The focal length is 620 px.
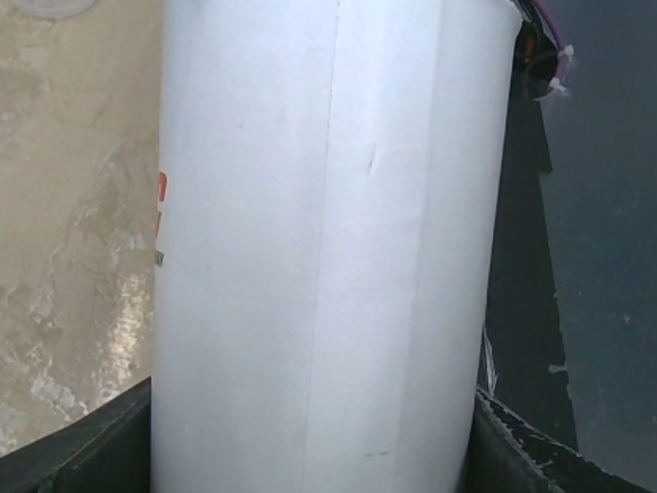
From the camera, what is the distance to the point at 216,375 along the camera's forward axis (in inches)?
3.65

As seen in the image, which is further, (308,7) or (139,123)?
(139,123)

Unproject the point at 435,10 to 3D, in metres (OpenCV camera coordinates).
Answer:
(0.016, -0.034, 0.091)

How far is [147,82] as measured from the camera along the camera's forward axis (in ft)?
1.373

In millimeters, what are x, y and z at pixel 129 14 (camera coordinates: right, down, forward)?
(-139, -162, 446)

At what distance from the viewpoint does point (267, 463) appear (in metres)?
0.090

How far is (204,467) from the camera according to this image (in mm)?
94

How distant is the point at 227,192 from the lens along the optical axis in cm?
9.1

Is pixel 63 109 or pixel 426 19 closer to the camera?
pixel 426 19

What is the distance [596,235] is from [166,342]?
37.2cm

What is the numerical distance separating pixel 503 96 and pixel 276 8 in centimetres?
4.1

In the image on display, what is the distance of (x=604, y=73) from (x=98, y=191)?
390 millimetres

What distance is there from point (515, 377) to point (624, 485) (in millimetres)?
276

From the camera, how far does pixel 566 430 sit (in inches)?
13.24

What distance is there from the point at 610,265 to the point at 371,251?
14.09 inches

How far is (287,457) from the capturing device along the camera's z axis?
90 mm

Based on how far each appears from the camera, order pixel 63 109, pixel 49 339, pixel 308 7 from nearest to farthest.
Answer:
pixel 308 7 → pixel 49 339 → pixel 63 109

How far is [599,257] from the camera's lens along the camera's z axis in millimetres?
400

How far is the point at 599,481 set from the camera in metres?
0.085

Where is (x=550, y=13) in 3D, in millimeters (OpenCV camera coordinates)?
(184, -192, 516)

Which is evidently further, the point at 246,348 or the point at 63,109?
the point at 63,109

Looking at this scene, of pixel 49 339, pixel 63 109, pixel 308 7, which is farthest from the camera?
pixel 63 109

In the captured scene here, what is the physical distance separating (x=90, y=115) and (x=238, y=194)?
0.345 m
